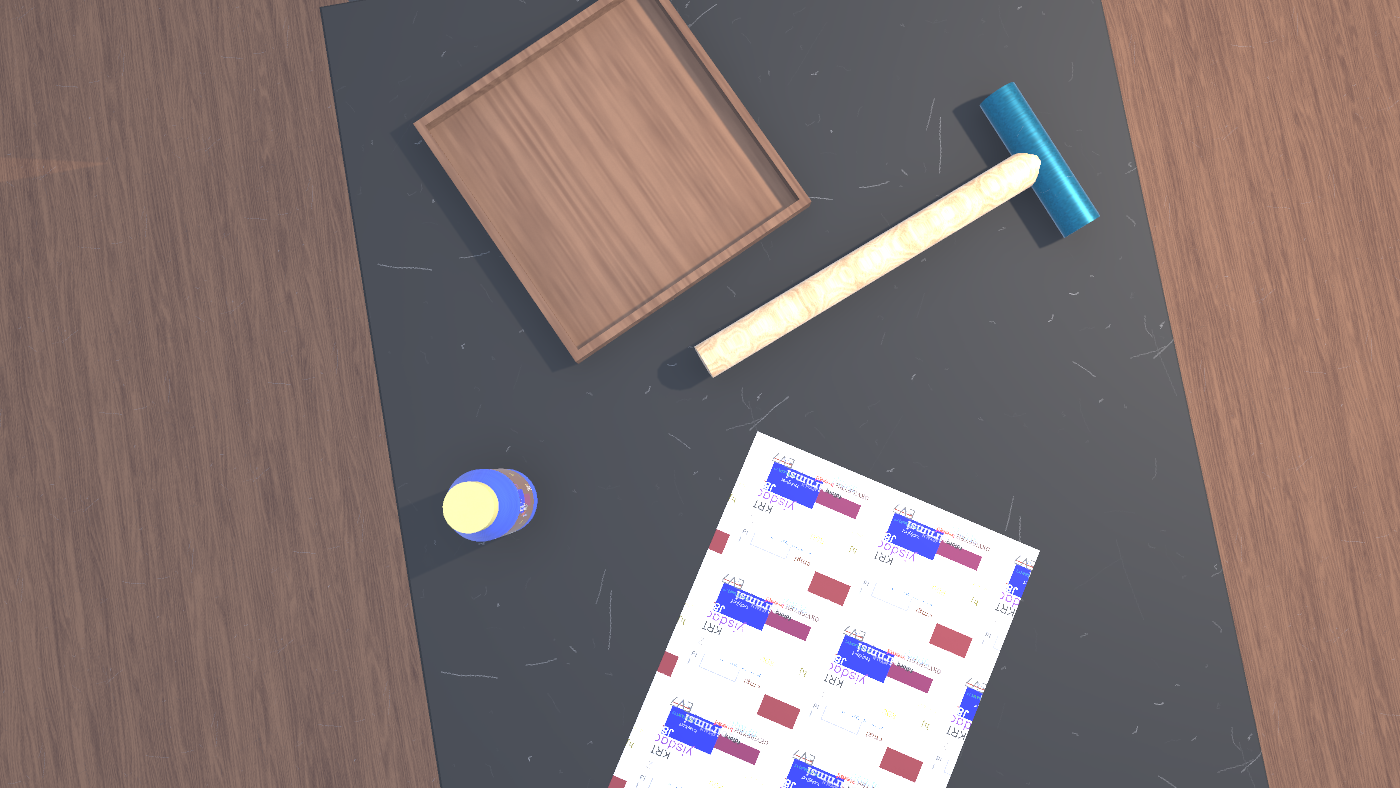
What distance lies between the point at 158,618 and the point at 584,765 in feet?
3.02

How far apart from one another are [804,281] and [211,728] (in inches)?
43.08

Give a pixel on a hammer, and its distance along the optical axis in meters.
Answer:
[921,231], 0.678 meters

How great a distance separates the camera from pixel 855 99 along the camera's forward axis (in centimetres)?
71.1

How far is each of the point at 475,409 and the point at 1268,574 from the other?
1.14m

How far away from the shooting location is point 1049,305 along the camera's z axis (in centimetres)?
70.0

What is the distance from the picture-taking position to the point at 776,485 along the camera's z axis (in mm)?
691

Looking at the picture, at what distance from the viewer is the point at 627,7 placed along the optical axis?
28.07 inches

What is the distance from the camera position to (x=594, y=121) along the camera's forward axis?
0.71 meters

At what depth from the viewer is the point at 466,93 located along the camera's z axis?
0.70 meters

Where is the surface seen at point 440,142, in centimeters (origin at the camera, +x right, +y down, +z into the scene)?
(-18.3, -17.7, 70.6)

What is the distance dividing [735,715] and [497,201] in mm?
391

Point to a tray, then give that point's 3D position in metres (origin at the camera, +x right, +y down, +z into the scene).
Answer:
[612,167], at (-0.062, -0.159, 0.705)

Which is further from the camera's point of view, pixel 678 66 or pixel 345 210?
pixel 345 210

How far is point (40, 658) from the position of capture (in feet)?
4.37

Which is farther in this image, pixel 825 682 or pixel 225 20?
pixel 225 20

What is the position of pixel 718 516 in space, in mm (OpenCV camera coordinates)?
(13, 84, 690)

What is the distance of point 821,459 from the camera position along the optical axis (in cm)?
69.2
